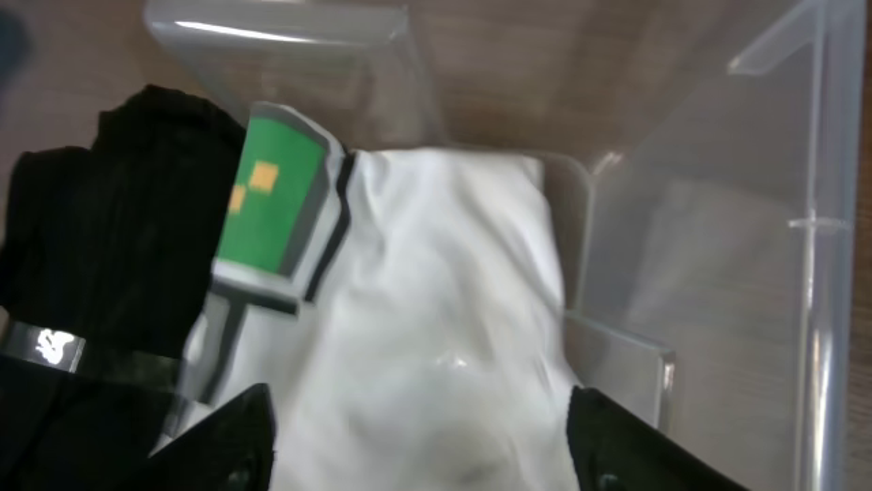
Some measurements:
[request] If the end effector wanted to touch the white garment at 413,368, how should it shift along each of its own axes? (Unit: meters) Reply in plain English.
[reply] Using the gripper's own axes, the move from the fingertips to the white garment at 413,368 is 0.007 m left, 0.034 m down and 0.052 m forward.
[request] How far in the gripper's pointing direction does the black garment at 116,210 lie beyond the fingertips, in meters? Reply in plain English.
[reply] I'd say 0.086 m.
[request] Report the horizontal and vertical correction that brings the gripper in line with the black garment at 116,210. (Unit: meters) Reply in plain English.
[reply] Jog 0.122 m left and 0.013 m up.
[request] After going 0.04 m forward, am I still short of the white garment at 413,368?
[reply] Yes
